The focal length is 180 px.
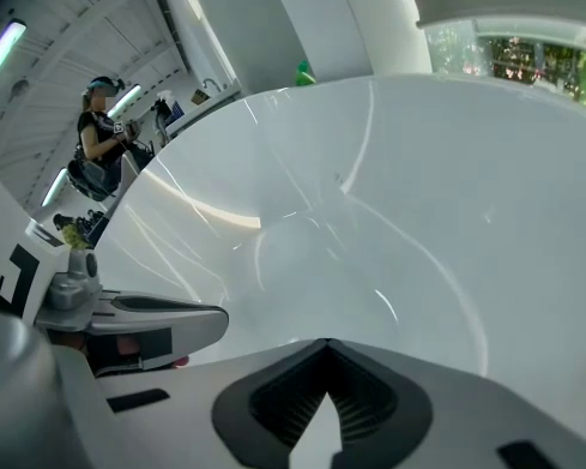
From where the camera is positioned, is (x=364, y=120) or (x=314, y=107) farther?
(x=314, y=107)

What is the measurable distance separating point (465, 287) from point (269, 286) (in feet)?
1.74

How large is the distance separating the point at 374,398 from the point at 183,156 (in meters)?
0.98

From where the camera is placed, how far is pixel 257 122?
68.8cm

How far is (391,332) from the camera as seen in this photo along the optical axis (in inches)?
11.67

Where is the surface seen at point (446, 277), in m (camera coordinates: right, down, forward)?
(0.211, 0.057, 0.191)

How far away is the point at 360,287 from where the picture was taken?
397mm

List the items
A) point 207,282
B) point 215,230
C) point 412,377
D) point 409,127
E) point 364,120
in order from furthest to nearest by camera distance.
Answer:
point 215,230 > point 207,282 > point 364,120 > point 409,127 > point 412,377

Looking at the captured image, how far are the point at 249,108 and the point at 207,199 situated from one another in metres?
0.42

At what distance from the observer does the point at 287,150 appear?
0.62m

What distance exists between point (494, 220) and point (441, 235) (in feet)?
0.28

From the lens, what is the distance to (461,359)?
13.8 centimetres

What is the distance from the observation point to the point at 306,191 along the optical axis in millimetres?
636

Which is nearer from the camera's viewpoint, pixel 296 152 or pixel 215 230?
pixel 296 152

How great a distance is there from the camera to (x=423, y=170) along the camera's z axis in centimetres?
18.2

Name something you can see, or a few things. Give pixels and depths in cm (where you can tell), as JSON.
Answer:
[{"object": "person", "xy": [101, 130]}, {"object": "curved tub", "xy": [445, 226], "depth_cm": 17.7}]

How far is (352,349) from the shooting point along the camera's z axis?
7.9cm

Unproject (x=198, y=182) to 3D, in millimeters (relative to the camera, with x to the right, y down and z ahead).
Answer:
(-423, -231, 781)
